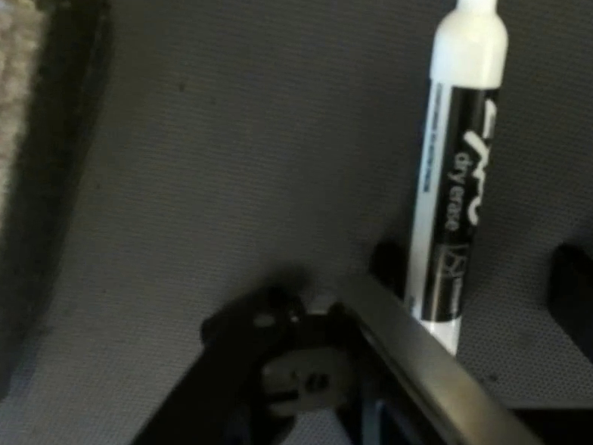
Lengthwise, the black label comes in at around 0.06 m.
